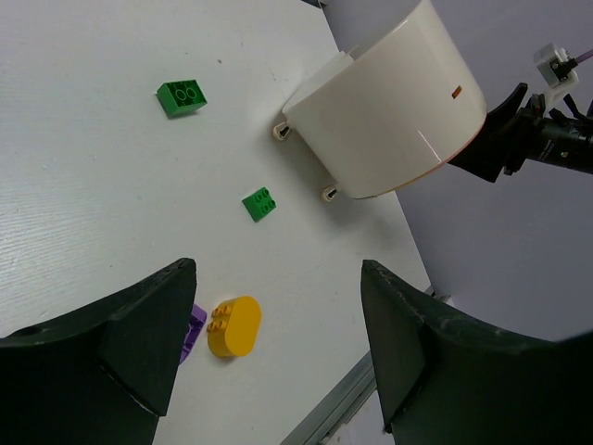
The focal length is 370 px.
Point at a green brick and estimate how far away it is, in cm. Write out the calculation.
Pixel: (182, 97)
Endpoints: (173, 82), (188, 112)
Span in the image = sqrt((188 - 173)^2 + (112 - 82)^2) = 34 px
Physical span ≈ 3.7 cm
Depth = focal length * physical span / span in the image = 370 * 3.7 / 34 = 40.3 cm
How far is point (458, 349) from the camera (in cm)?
6.3
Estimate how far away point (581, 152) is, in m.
0.45
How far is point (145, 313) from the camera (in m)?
0.10
